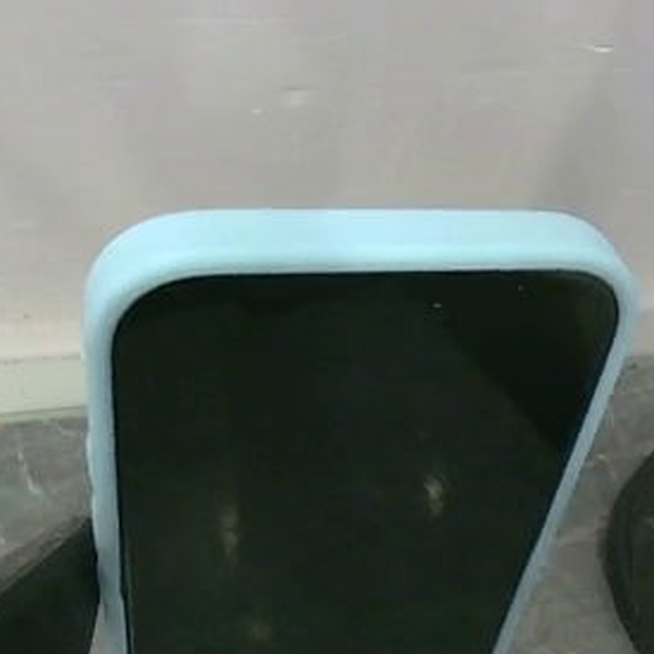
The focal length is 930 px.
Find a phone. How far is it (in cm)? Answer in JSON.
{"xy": [346, 403], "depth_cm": 12.4}
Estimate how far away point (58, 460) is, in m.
0.300
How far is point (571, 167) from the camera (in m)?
0.309
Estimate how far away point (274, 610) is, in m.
0.152
